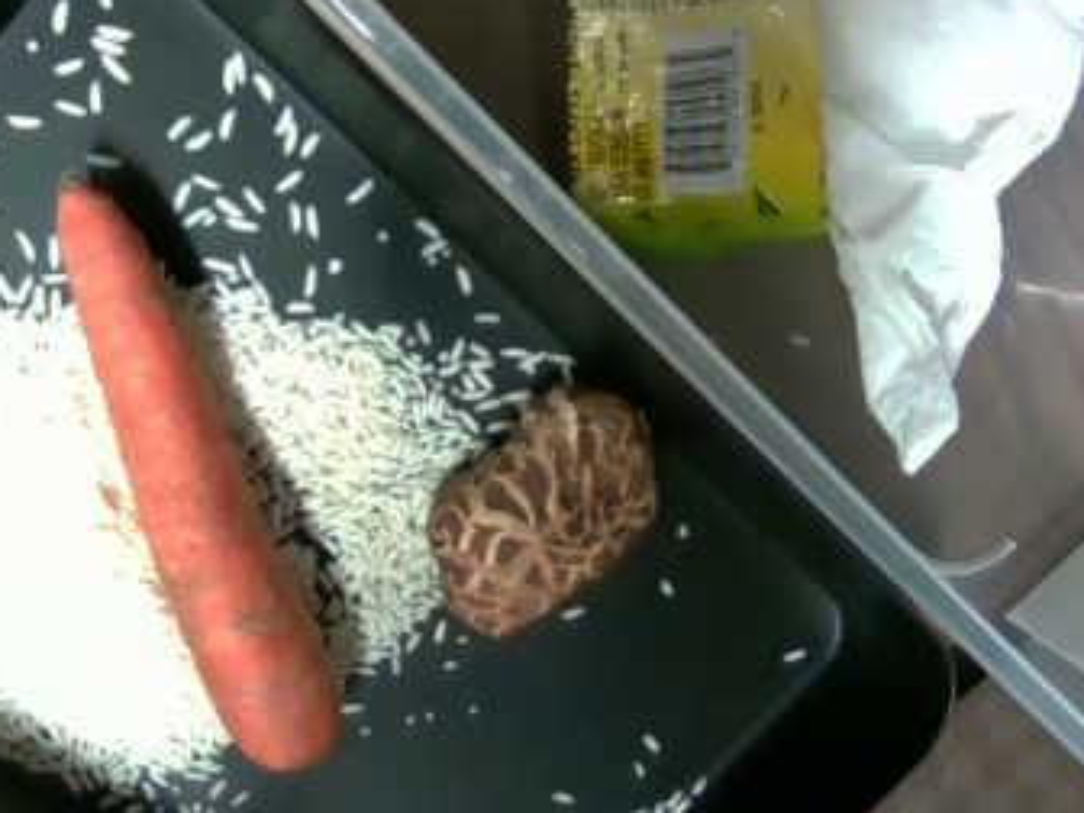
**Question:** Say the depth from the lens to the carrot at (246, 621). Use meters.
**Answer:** 0.229 meters

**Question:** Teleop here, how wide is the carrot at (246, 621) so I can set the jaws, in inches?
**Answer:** 0.9 inches

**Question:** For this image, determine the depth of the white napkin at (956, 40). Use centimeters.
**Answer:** 21.8 centimeters

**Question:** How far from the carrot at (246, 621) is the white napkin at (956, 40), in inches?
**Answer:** 7.7 inches

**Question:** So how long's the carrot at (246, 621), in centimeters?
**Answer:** 13.2 centimeters

